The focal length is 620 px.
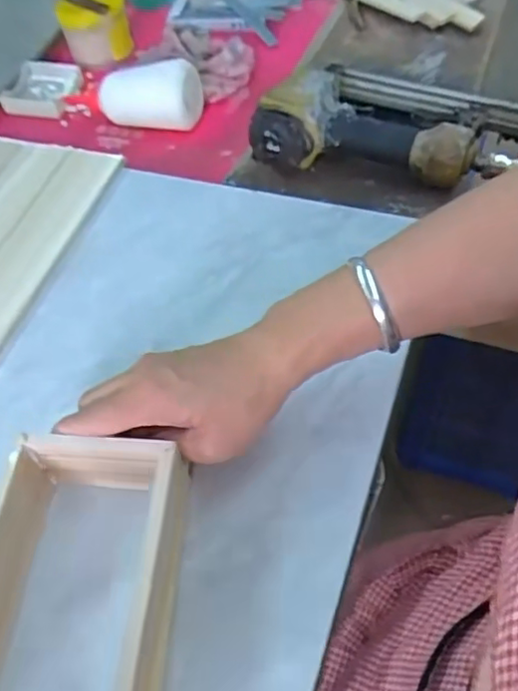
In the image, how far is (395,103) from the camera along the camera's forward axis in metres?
0.635

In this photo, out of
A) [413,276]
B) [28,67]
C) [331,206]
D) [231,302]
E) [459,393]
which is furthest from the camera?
[459,393]

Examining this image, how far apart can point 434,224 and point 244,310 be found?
188mm

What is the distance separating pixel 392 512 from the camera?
1077 millimetres

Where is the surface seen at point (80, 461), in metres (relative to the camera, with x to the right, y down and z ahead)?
(-0.111, 0.072, 0.384)

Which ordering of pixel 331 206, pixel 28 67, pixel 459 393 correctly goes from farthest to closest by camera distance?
pixel 459 393 → pixel 28 67 → pixel 331 206

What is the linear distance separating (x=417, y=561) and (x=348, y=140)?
37.2 cm

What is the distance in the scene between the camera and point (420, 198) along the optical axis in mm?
566

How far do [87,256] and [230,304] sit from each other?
0.142 meters

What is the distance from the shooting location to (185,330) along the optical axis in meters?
0.499

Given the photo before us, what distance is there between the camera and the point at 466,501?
3.535ft

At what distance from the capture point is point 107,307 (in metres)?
0.513

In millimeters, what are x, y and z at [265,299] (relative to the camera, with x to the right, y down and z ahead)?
(5, -37, 508)

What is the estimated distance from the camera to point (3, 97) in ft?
2.346

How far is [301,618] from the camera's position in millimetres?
354

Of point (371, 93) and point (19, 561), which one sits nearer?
point (19, 561)

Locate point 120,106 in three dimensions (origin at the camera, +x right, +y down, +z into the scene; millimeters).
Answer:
(-142, -244, 653)

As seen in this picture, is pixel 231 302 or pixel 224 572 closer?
pixel 224 572

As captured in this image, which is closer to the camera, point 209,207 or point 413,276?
point 413,276

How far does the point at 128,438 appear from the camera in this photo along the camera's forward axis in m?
0.369

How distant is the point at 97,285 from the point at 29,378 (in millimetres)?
98

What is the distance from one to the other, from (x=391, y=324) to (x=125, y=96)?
42.2 centimetres

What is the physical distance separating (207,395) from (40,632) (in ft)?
0.572
